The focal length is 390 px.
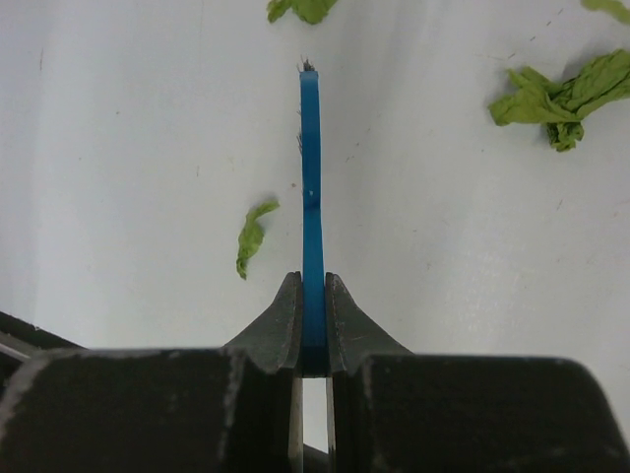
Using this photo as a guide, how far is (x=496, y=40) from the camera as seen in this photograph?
311mm

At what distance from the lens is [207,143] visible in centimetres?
38.7

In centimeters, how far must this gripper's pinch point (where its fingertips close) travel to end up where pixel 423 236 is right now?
21.3

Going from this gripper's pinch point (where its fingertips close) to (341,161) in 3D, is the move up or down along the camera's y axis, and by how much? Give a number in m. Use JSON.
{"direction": "up", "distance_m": 0.088}

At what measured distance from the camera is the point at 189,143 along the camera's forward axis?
393mm

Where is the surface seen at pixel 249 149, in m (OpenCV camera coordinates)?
(-0.068, -0.088, 0.376)

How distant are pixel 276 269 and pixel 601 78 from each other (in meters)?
0.30

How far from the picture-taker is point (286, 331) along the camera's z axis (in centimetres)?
9.0

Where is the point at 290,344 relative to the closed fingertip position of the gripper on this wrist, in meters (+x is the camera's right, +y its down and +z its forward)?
(-0.005, 0.006, -0.068)

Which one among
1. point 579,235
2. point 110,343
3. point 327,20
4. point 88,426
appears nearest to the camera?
point 88,426

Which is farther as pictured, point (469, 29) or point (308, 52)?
point (308, 52)

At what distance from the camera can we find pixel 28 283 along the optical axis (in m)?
0.47

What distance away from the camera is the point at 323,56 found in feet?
1.15

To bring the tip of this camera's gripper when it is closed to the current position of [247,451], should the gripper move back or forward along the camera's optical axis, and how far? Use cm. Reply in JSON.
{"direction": "back", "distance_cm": 10.9}

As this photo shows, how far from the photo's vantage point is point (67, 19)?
42.0 cm

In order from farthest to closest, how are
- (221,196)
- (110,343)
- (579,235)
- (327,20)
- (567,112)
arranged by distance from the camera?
(110,343) → (221,196) → (327,20) → (579,235) → (567,112)

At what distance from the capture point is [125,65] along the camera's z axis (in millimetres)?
405

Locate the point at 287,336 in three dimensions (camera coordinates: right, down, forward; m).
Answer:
(-0.007, 0.022, 0.086)

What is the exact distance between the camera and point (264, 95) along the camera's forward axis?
0.37 metres

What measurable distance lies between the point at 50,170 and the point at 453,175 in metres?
0.44

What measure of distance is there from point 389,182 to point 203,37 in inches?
9.25

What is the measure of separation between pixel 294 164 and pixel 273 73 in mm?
88

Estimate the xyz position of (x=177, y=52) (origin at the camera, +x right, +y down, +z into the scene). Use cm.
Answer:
(-14.4, -18.9, 38.8)

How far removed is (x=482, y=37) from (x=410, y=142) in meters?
0.10

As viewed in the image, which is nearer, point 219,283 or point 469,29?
point 469,29

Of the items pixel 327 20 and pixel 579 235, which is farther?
pixel 327 20

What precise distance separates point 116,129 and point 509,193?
0.40 m
